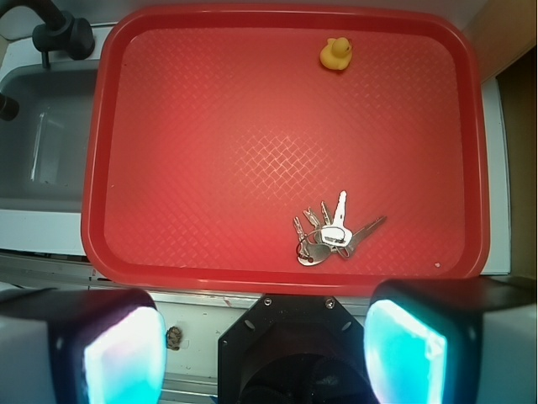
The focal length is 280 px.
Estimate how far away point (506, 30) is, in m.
0.233
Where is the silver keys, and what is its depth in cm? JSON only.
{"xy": [329, 232], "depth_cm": 28.7}
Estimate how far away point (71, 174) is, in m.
0.337
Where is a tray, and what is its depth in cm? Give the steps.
Pixel: (209, 151)
Edge pixels: (89, 142), (485, 156)
Size in the image = sqrt((485 - 89)^2 + (156 - 142)^2) = 396 px
True size ≈ 42.8 cm
Depth = focal length * true size / size in the image = 280 * 42.8 / 396 = 30.3 cm
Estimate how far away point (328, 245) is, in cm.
28.6
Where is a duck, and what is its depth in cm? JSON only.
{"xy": [336, 55], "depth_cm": 29.5}
